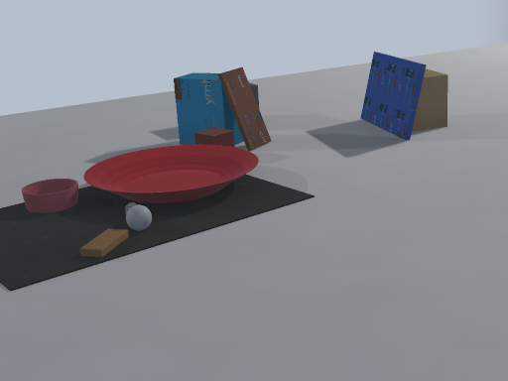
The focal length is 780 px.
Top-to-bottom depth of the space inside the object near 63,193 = 1.8 cm
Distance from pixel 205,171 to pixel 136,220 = 19.6 cm
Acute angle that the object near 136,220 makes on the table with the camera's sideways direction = 68°
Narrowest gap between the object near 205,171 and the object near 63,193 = 0.7 cm
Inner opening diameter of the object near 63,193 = 5.5 cm
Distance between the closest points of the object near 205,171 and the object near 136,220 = 1.5 cm
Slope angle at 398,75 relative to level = 76°
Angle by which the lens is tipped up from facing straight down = 73°
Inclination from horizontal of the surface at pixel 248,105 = 69°
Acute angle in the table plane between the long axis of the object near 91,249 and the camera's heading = 20°
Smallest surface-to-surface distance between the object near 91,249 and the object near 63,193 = 10.7 cm
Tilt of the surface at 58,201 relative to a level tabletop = 84°
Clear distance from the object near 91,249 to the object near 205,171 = 6.1 cm
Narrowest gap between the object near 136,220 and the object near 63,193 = 8.7 cm
